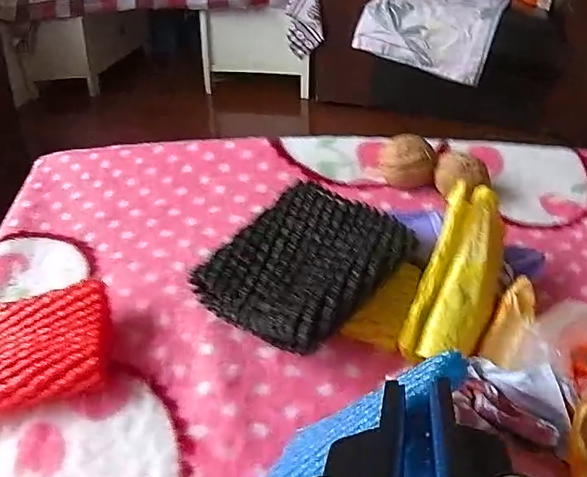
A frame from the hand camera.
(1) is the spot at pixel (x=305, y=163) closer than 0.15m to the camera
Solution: no
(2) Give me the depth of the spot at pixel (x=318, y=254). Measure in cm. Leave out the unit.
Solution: 24.3
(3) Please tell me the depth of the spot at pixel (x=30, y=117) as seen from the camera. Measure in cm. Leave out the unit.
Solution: 179.5
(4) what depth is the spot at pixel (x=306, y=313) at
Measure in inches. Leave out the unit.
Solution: 8.2
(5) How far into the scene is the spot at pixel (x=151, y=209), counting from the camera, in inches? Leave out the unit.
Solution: 13.2
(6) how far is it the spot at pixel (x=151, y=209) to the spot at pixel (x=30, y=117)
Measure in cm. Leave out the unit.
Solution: 183.0
